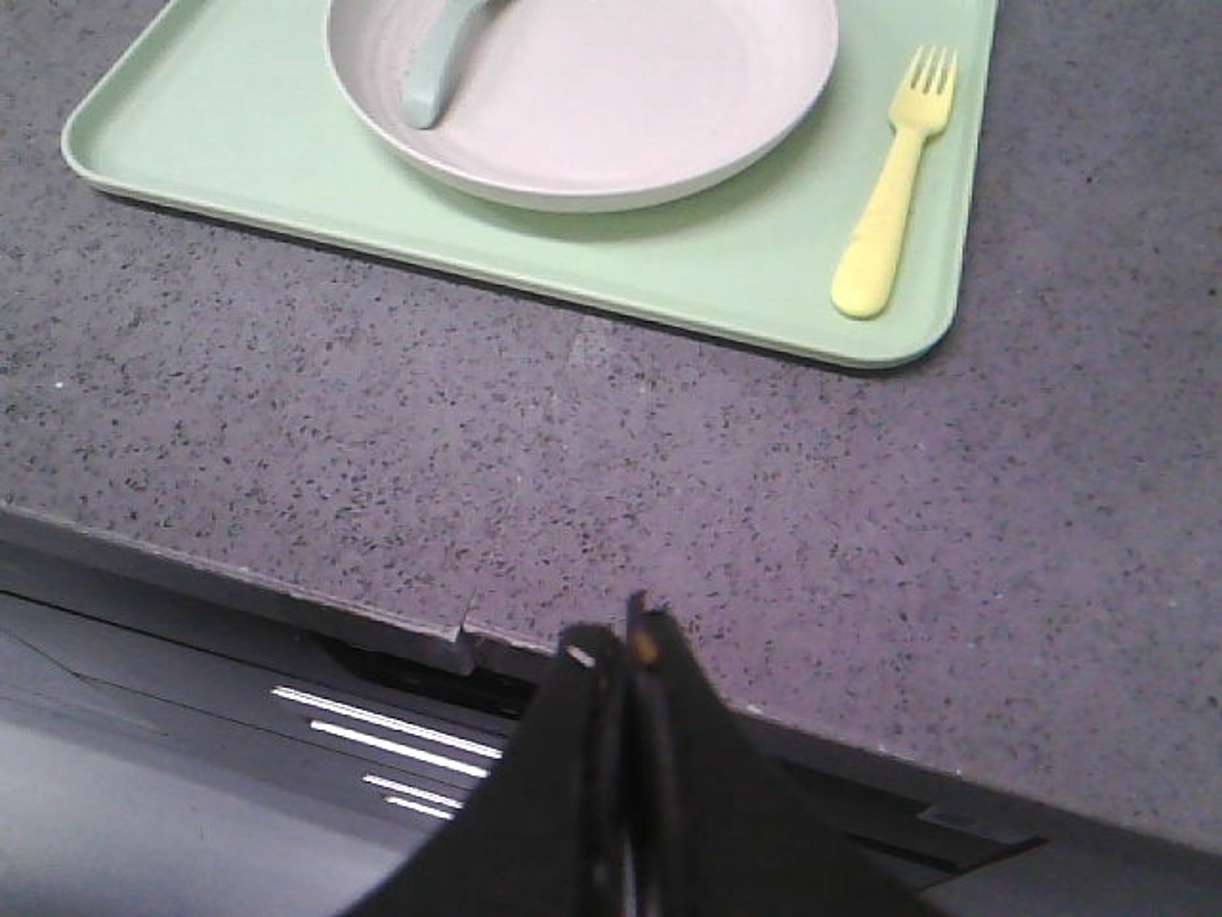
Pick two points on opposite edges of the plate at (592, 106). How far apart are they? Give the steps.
True size ≈ 18.9 cm
Edges: (352, 106), (810, 106)
Size in the image = 810 - 352 = 458 px
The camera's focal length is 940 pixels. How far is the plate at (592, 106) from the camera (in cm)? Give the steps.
Depth = focal length · true size / size in the image = 940 · 18.9 / 458 = 38.8 cm
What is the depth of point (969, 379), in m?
0.352
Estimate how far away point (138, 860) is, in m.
1.085
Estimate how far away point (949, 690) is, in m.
0.291
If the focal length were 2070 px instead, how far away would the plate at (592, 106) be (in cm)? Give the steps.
Depth = focal length · true size / size in the image = 2070 · 18.9 / 458 = 85.4 cm
